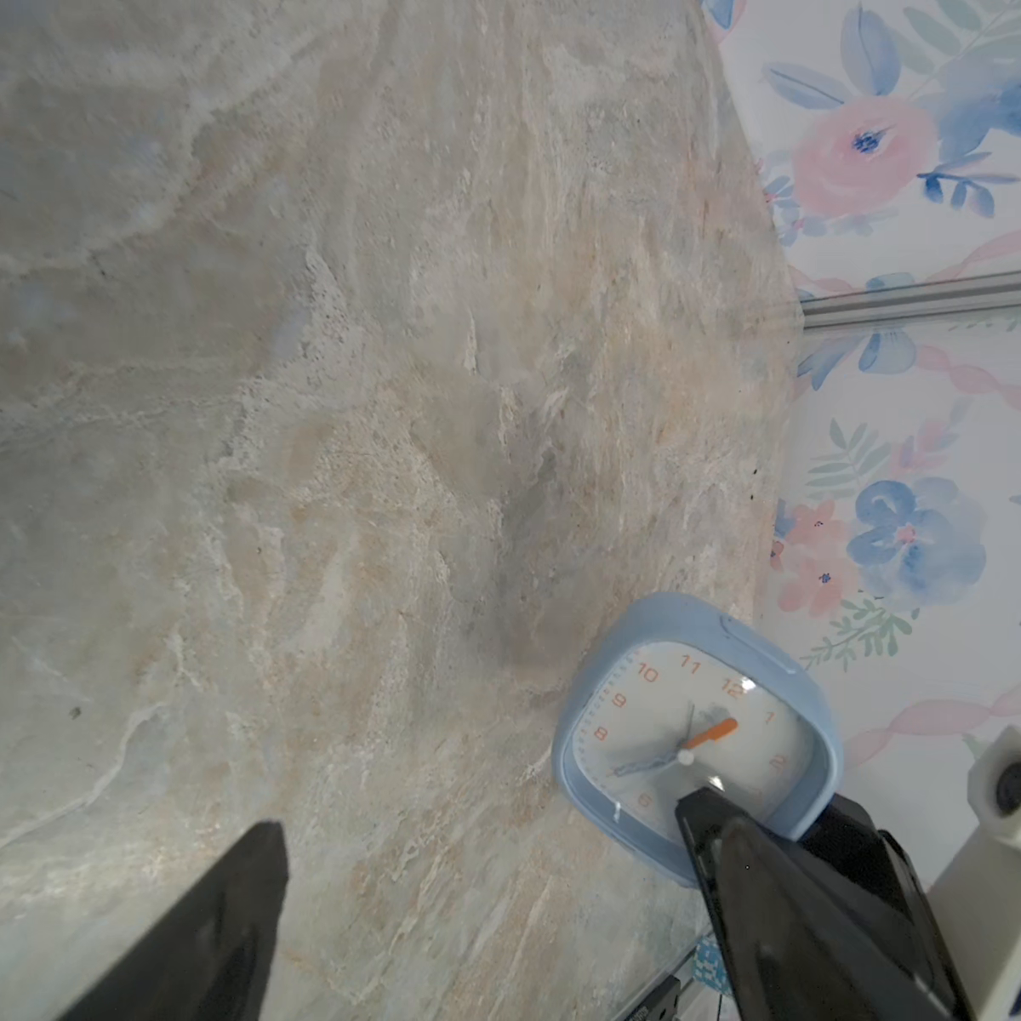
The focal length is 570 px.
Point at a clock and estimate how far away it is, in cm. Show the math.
Location: (696, 707)
Endpoints: (622, 843), (770, 644)
Size in the image = √((770 − 622)² + (843 − 644)²) = 248 px
Physical size ≈ 10.2 cm
Depth = focal length × physical size ÷ size in the image = 570 × 10.2 ÷ 248 = 23.4 cm
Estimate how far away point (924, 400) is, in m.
0.726
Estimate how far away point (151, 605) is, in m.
0.161
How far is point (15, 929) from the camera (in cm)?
14.2
